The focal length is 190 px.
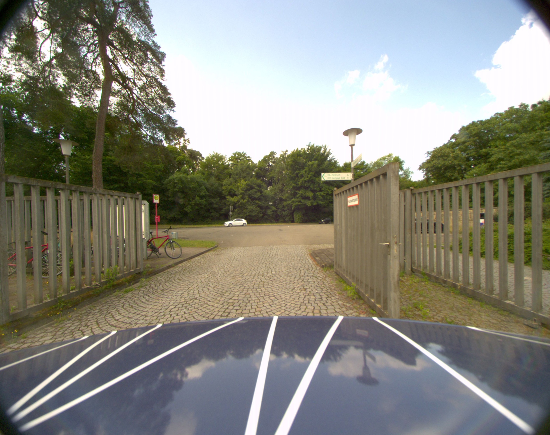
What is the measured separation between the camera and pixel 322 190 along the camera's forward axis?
1755 inches

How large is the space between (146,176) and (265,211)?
31251 millimetres

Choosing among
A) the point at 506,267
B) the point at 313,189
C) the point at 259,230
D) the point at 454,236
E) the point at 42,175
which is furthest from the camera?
the point at 313,189

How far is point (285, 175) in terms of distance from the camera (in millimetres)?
45370

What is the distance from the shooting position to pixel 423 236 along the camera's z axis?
4669 mm

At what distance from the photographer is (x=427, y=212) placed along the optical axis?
4.53 metres

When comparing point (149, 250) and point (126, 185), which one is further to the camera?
point (126, 185)

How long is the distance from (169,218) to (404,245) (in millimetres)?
43151

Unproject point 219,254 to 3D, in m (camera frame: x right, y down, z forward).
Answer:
(-2.89, 1.75, 9.86)

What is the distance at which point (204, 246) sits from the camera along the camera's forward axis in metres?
11.2

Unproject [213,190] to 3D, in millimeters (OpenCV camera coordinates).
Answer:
(-15036, -6917, 46619)

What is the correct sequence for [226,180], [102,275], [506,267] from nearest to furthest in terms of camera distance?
[506,267], [102,275], [226,180]

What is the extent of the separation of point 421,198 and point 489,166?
142 feet

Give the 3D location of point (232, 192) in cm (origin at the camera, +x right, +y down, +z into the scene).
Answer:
(-1009, -621, 4462)

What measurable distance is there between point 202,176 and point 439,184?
49335 mm

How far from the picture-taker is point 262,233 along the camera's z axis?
20.1 meters

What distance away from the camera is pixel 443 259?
13.4ft

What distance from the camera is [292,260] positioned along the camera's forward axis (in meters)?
7.65

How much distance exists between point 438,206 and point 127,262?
7.48 metres

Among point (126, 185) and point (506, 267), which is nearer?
point (506, 267)

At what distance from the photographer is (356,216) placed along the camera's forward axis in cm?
356

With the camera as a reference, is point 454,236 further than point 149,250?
No

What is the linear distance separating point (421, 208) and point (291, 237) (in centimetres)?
1178
